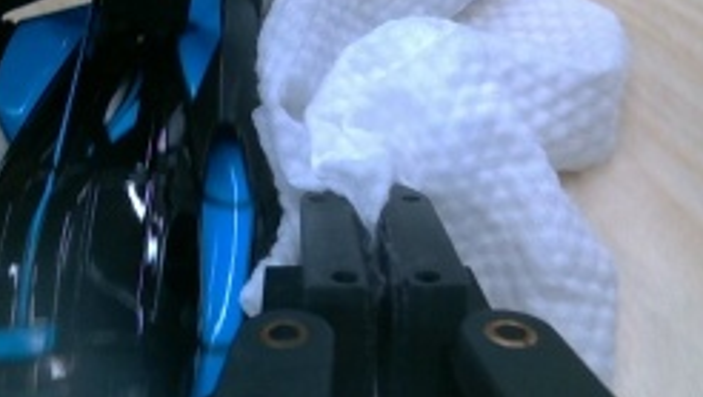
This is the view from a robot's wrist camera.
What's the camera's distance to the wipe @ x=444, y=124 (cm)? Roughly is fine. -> 9 centimeters
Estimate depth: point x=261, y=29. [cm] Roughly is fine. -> 10 centimeters
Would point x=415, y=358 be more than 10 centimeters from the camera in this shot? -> no
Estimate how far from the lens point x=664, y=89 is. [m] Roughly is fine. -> 0.12 meters
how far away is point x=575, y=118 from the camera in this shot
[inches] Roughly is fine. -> 4 inches
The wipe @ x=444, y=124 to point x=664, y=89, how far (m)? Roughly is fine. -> 0.05 meters
